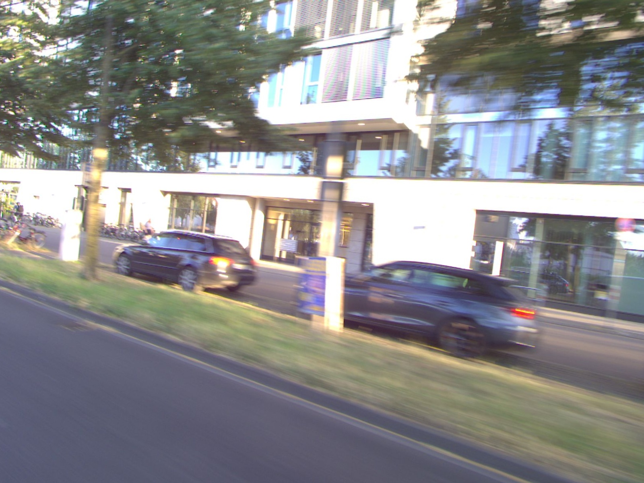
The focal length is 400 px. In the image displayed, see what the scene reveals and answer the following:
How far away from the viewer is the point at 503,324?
6.32m

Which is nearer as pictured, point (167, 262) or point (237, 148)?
point (237, 148)

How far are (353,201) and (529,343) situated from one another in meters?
14.2

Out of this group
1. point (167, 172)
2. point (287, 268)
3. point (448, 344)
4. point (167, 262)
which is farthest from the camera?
point (167, 172)

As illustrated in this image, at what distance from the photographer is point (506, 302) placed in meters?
6.39

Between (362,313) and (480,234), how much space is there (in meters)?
11.6

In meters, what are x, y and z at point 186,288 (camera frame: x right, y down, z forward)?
(-3.27, 1.08, 9.40)

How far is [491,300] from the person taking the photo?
6462 millimetres

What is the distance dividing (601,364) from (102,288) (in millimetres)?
9674

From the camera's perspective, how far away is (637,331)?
1222 cm

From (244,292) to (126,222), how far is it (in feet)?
77.6

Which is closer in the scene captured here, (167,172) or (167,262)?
(167,262)

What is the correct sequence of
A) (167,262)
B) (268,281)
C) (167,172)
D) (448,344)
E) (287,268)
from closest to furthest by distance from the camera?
(448,344)
(167,262)
(268,281)
(287,268)
(167,172)

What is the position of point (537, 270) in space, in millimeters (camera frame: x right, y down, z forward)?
(8605, 1135, 16168)

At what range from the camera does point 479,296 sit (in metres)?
6.56

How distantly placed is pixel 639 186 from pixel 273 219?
18779 millimetres

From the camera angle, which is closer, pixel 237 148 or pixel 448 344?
pixel 448 344

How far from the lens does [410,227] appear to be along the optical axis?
18465 mm

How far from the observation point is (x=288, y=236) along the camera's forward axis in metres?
27.0

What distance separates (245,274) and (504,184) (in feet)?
39.7

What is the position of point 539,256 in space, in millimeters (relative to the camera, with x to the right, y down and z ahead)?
(8675, 575, 16196)

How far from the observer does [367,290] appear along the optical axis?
7366 millimetres

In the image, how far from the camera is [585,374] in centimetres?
671
